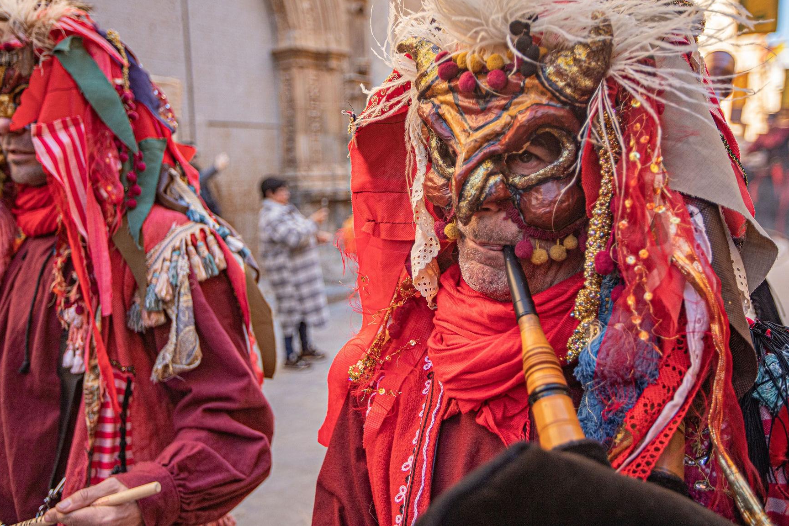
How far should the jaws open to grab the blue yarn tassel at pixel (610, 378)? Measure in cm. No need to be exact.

7 cm.

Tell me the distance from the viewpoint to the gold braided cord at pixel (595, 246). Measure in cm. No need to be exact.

70 cm.

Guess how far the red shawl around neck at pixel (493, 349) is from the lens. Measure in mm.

731 mm.

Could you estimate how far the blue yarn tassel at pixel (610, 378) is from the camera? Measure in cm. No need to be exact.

68 cm.

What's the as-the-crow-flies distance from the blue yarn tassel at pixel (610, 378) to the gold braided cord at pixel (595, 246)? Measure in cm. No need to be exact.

12 cm.

